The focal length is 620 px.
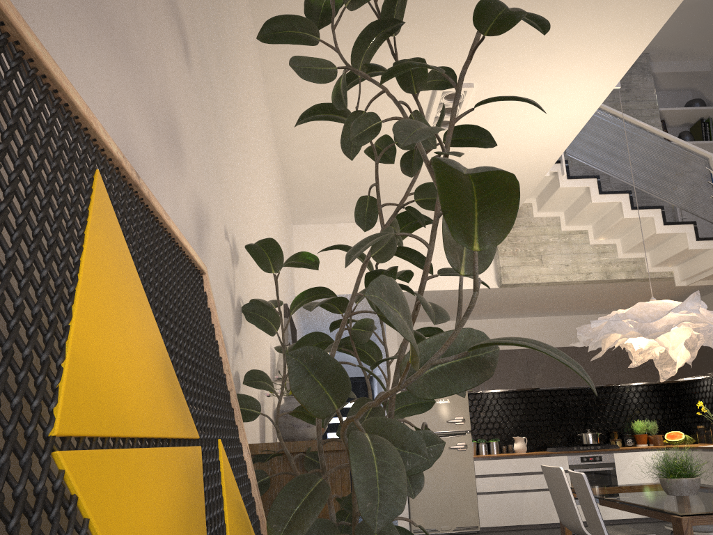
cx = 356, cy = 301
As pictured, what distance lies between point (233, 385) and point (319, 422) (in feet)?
1.29

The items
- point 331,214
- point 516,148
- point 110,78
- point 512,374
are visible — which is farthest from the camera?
point 512,374

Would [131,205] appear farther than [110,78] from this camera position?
No

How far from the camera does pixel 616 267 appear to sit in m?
6.73

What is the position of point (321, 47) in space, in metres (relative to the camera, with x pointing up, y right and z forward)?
(1.58, -0.22, 3.82)

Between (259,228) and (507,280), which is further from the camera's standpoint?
(507,280)

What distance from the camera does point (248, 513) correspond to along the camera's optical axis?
4.16ft

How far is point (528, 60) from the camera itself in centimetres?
407

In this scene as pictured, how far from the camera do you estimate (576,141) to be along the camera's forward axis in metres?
6.06

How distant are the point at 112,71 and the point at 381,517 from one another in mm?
911

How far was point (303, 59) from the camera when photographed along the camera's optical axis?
1.69 metres

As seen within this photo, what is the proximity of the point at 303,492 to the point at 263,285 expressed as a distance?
7.69ft

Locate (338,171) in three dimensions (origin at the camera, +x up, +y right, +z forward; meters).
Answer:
(1.18, -0.17, 5.59)

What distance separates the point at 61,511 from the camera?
32.6 inches

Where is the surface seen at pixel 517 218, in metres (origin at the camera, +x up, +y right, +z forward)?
(0.92, 1.78, 6.82)

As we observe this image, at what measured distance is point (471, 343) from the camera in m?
1.15

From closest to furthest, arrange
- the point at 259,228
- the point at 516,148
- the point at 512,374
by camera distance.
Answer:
the point at 259,228
the point at 516,148
the point at 512,374

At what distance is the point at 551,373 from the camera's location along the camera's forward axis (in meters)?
8.18

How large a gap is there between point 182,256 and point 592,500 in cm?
297

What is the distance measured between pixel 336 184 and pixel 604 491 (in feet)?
11.4

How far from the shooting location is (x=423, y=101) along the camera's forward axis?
4502mm

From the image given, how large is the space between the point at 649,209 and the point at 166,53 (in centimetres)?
558
